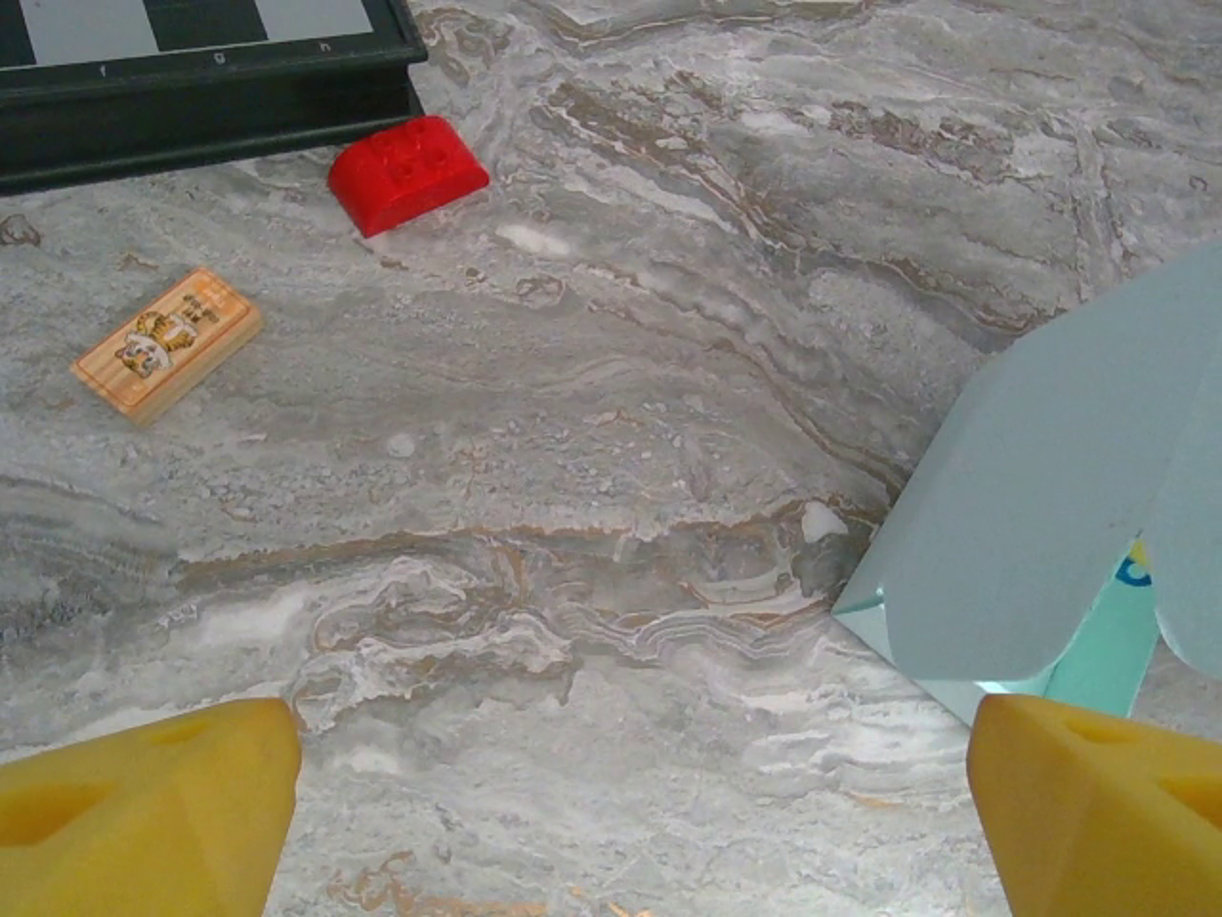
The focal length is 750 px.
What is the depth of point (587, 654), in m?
0.28
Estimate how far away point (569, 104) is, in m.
0.37
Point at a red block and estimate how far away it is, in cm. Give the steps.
Location: (401, 172)
Opposite edges: (339, 200), (463, 145)
Span in the image = √((463 - 339)² + (200 - 145)²) = 136 px
Real span ≈ 5.9 cm
Distance from the camera = focal length · real span / span in the image = 750 · 5.9 / 136 = 32.5 cm
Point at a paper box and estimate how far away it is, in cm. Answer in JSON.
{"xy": [1051, 535], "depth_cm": 21.7}
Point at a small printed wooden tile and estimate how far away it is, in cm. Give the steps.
Location: (201, 319)
Opposite edges: (103, 398), (238, 294)
Span in the image = √((238 - 103)² + (398 - 294)²) = 170 px
Real span ≈ 5.9 cm
Distance from the camera = focal length · real span / span in the image = 750 · 5.9 / 170 = 26.0 cm
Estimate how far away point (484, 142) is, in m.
0.35
